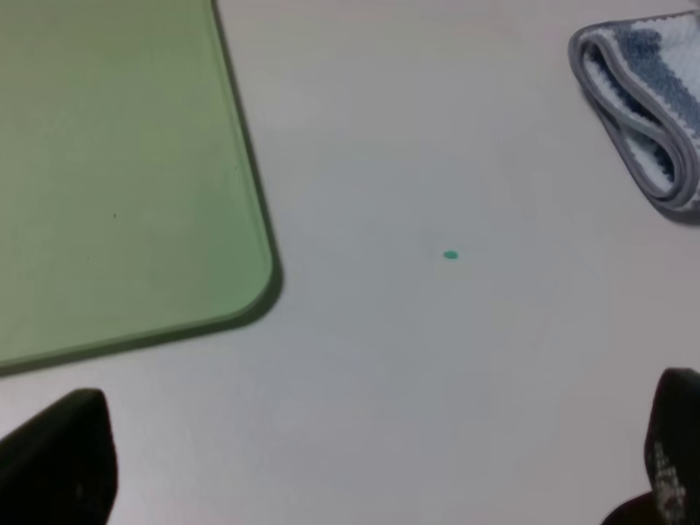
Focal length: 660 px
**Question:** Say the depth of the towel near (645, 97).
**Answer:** 42 centimeters

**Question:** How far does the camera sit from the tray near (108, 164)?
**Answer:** 41 centimeters

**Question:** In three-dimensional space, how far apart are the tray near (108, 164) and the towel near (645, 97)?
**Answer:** 34 centimeters

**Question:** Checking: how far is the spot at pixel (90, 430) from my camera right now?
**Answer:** 11 centimeters

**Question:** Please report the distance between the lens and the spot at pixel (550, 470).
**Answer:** 34 centimeters

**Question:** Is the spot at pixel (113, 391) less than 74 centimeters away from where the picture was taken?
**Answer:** yes

